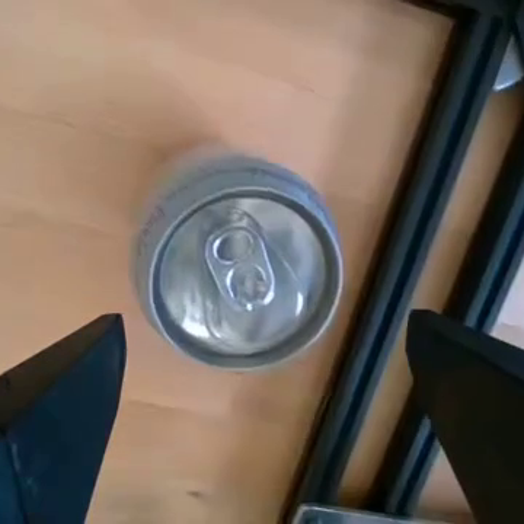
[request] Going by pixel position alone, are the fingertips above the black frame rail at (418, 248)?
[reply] no
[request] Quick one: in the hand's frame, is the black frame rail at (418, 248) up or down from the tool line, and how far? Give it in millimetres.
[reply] down 26
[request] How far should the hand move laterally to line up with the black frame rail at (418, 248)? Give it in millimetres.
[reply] right 94
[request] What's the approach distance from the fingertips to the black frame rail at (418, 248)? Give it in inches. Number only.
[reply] 5.6
